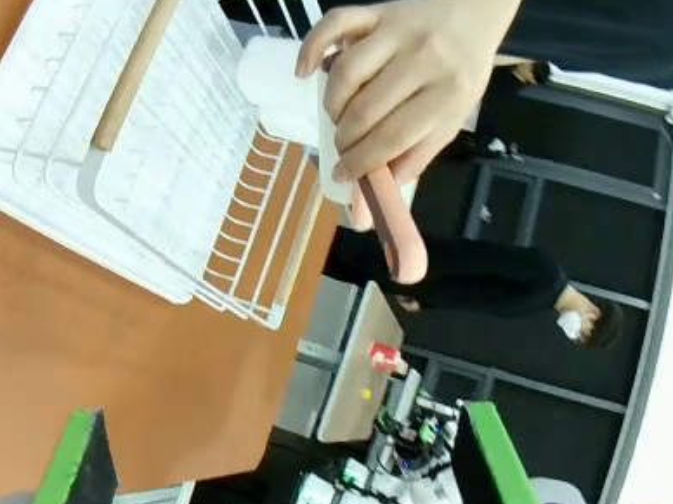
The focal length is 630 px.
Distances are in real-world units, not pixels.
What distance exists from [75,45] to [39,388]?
1.046 feet

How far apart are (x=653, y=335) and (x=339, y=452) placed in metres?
3.33

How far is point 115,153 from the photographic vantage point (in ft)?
1.88

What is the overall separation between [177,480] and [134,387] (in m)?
0.26

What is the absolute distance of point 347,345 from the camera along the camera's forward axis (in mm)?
2219

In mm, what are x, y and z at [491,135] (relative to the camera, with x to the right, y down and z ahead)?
(1344, -989, 5247)

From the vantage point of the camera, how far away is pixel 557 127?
5144mm

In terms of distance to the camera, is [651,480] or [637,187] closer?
[651,480]

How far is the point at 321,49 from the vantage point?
1.229ft

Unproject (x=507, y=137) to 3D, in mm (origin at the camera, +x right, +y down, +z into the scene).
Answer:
(1481, -976, 5236)

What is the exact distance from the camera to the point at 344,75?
0.36 meters

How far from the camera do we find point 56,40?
453 mm

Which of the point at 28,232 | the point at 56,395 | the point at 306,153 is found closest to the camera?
the point at 28,232

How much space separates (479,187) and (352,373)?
3296 millimetres

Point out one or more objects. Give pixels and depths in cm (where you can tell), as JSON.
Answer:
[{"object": "utensil", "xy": [389, 213]}, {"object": "rack", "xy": [155, 118], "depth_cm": 62.6}]

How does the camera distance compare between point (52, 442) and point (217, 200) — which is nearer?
point (52, 442)

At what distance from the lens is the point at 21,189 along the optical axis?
1.519 ft

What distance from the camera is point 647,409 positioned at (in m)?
4.33
